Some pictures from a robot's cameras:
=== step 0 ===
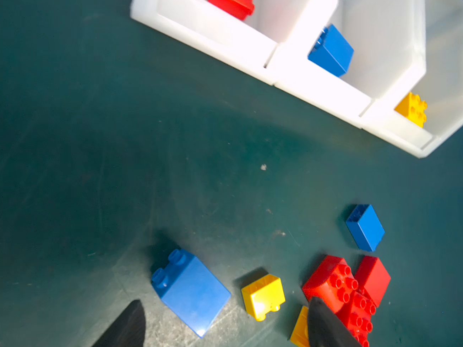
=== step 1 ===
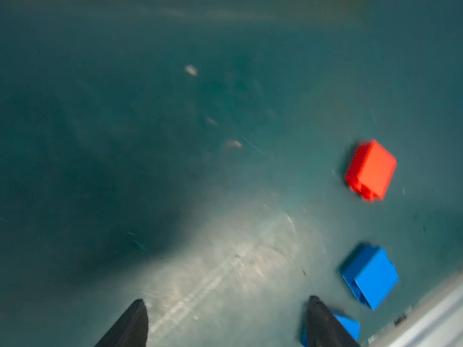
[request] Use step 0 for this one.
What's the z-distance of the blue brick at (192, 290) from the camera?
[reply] Roughly 15.0 cm from the viewpoint.
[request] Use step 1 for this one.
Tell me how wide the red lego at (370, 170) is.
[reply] I'd say 3.9 cm.
